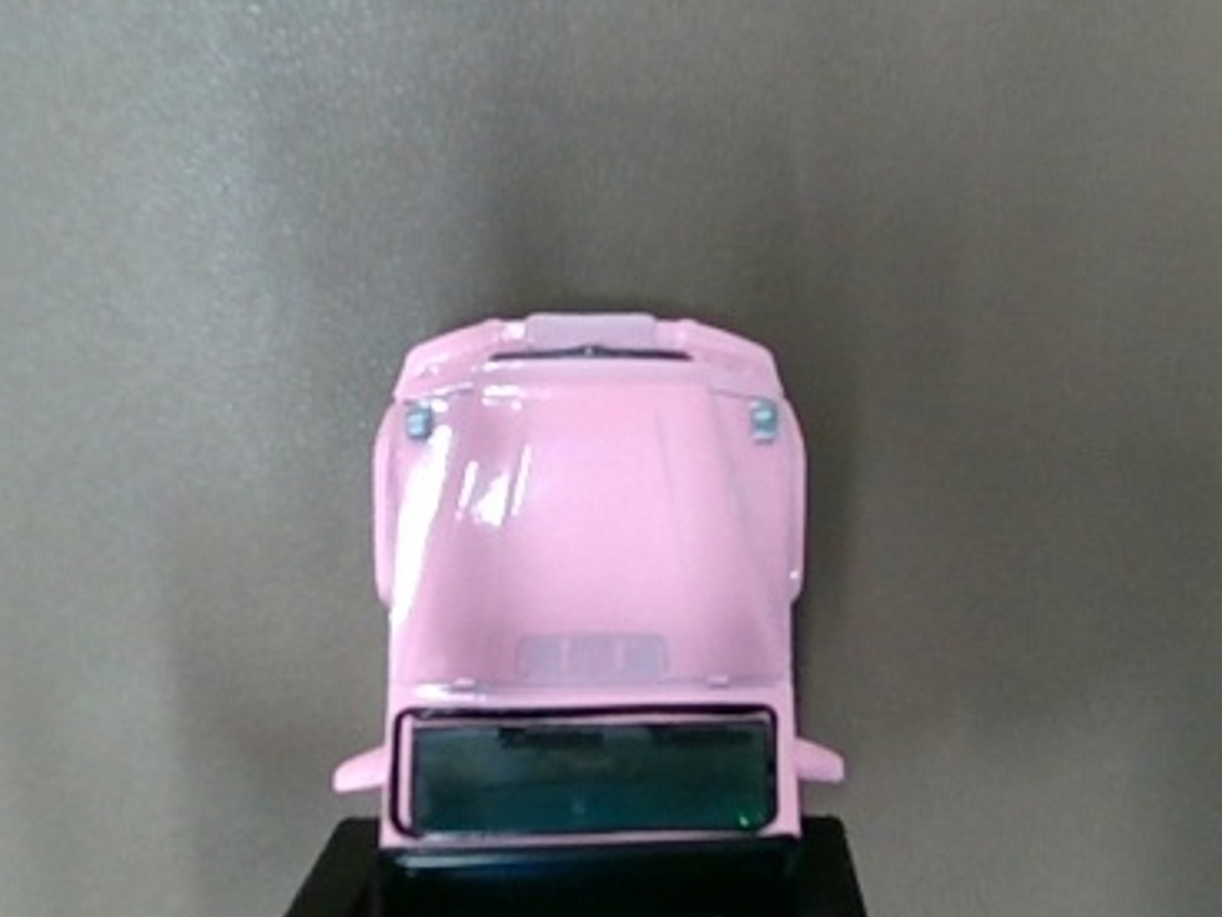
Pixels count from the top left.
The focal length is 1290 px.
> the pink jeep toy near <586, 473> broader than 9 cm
no
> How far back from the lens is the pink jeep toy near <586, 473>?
14.2 cm
